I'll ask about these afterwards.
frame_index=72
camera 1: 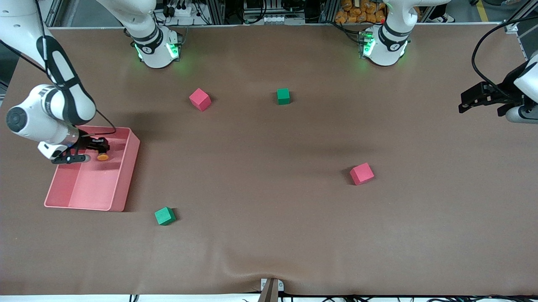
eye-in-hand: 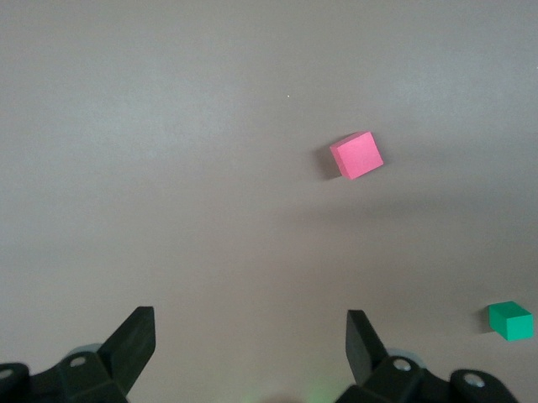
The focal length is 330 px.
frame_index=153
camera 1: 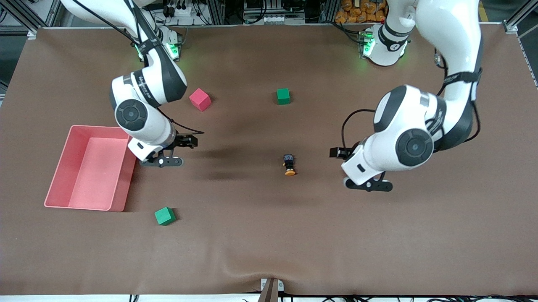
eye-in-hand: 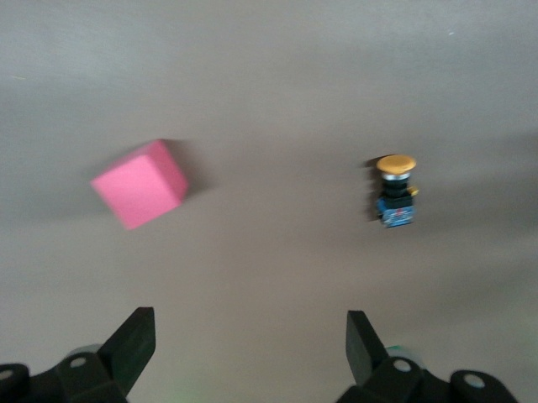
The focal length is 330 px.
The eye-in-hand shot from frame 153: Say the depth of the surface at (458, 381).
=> about 96 millimeters
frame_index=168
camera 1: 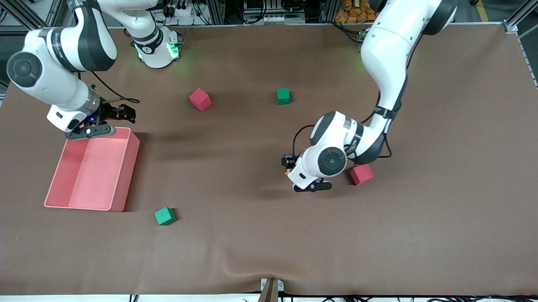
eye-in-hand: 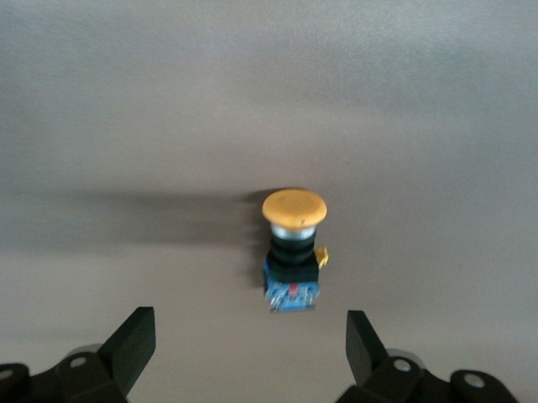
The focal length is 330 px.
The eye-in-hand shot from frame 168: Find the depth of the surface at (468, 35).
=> about 184 millimeters
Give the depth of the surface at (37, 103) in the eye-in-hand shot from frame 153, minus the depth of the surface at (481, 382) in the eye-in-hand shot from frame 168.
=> 229 millimeters
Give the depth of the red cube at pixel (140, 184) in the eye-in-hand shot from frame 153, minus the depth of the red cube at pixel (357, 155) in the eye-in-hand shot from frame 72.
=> -222 millimeters
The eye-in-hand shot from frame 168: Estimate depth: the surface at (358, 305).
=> about 272 millimeters
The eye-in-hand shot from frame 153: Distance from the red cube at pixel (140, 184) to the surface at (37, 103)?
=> about 139 millimeters
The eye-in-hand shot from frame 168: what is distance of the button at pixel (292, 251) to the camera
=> about 205 millimeters
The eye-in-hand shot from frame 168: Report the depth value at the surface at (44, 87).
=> about 175 millimeters
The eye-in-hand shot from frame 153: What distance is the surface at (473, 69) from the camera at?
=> about 347 millimeters
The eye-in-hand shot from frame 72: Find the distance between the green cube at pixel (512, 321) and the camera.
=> about 606 millimeters
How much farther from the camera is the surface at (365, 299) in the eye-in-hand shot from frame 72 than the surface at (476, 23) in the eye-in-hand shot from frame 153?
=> 319 millimeters
